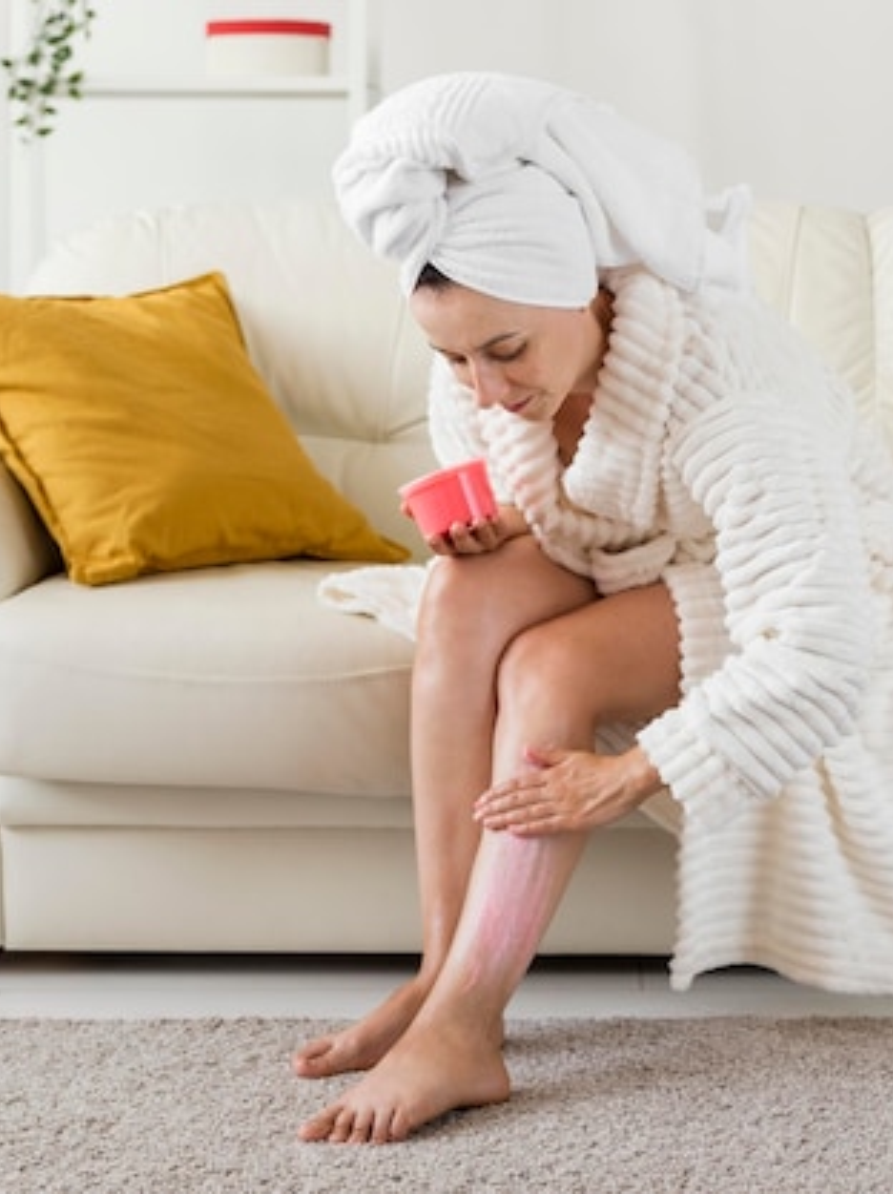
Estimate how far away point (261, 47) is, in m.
3.77
